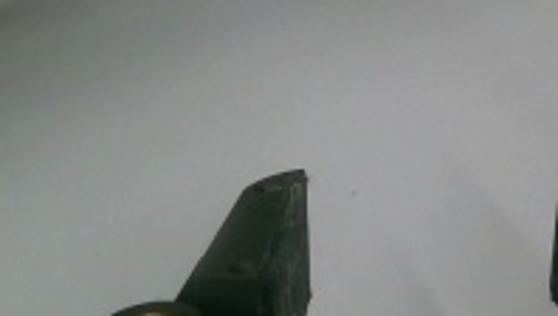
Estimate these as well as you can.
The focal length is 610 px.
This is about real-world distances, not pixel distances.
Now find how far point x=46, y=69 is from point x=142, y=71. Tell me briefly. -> Around 5.0 cm.
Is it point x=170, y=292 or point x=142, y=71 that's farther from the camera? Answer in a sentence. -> Point x=142, y=71, it's more distant.
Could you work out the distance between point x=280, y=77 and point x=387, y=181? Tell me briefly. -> approx 6.8 cm
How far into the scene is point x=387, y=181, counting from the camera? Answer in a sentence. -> The camera is 19.5 cm from point x=387, y=181.
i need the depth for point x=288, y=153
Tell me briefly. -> Looks like 21.6 cm.
